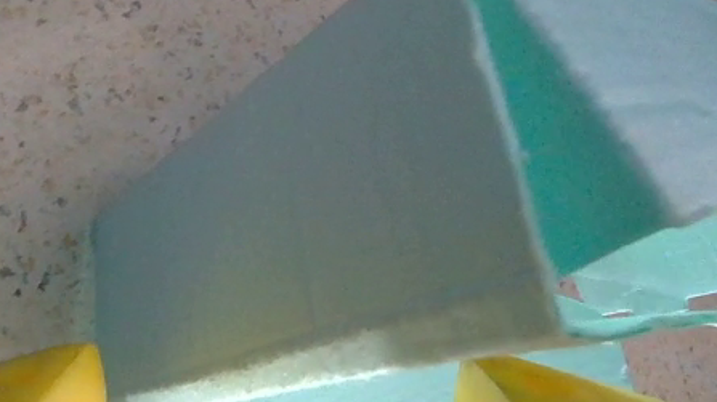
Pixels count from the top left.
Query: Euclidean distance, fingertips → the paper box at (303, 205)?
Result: 3.0 cm
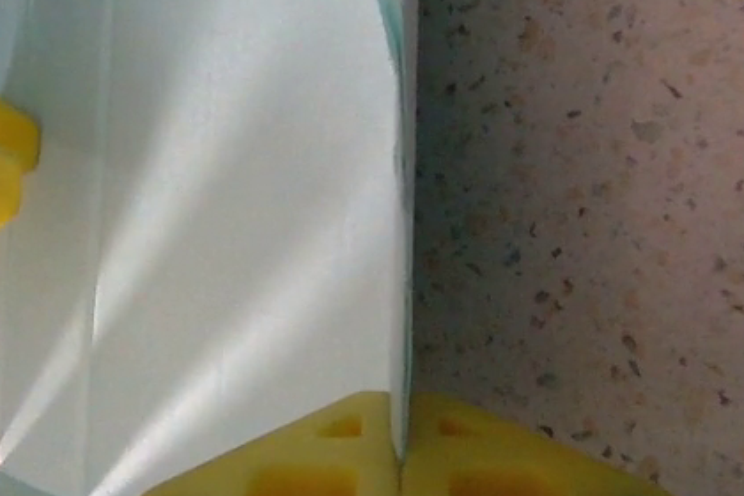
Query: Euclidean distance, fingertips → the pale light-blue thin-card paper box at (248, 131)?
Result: 7.6 cm
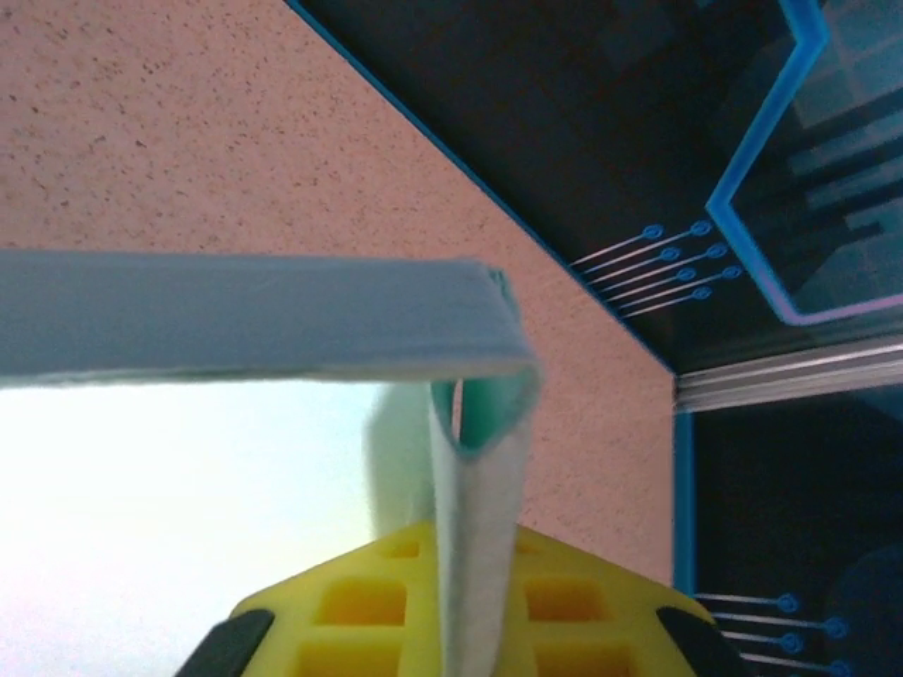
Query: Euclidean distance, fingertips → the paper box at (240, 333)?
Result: 5.8 cm
